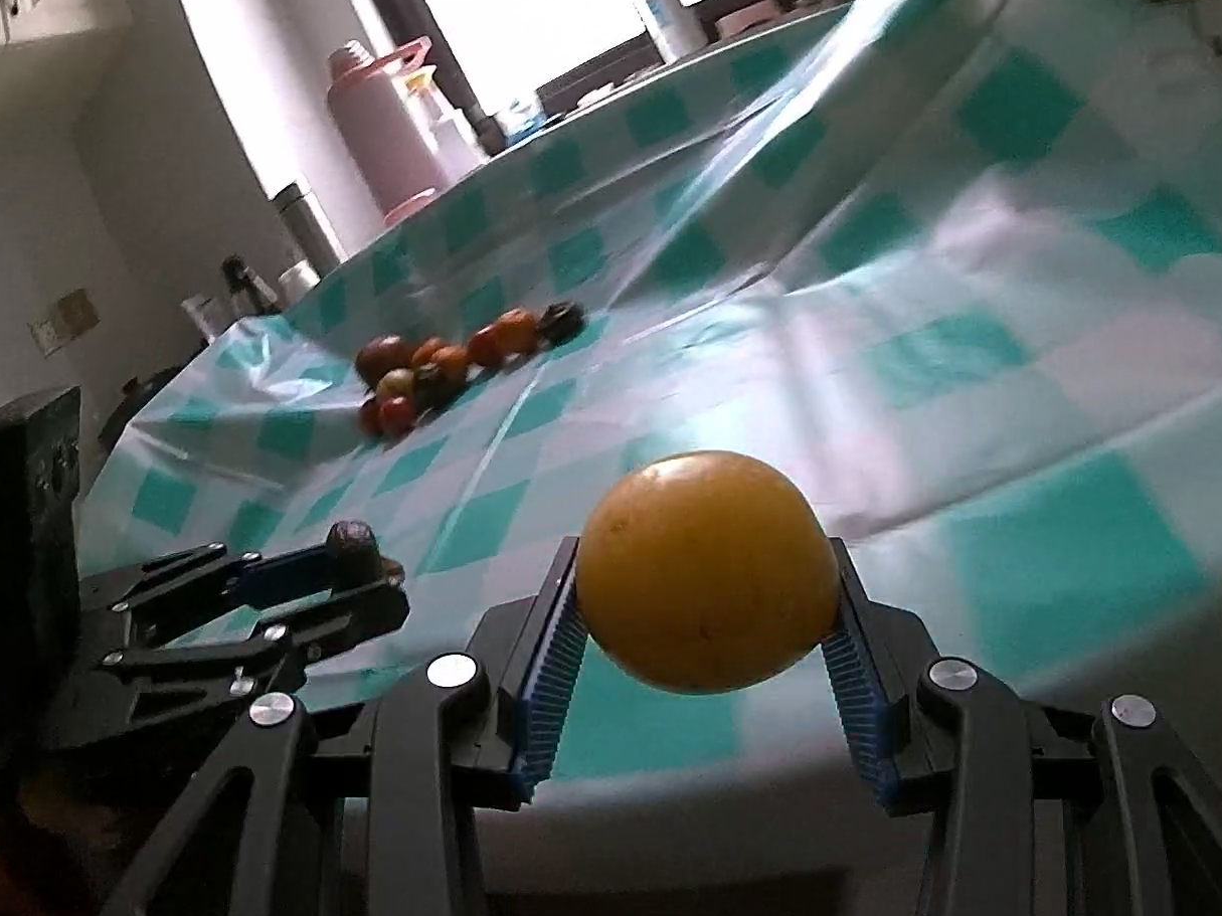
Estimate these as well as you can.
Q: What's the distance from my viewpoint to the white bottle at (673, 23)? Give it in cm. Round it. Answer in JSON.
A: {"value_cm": 102}
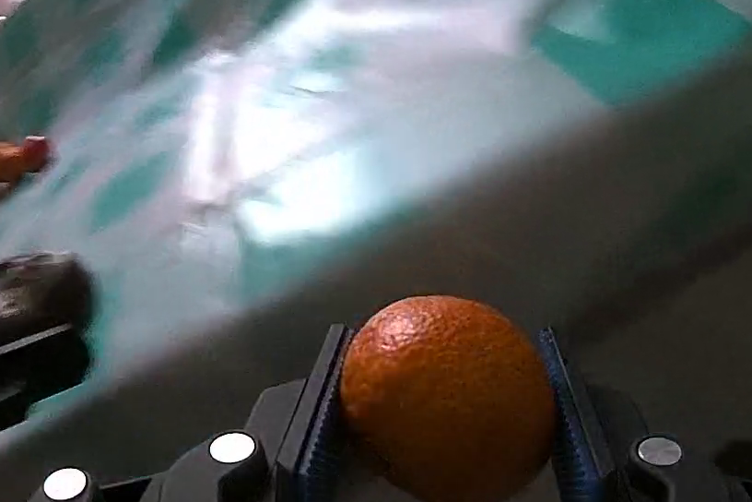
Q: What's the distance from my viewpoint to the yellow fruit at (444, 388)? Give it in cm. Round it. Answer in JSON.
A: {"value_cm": 9}
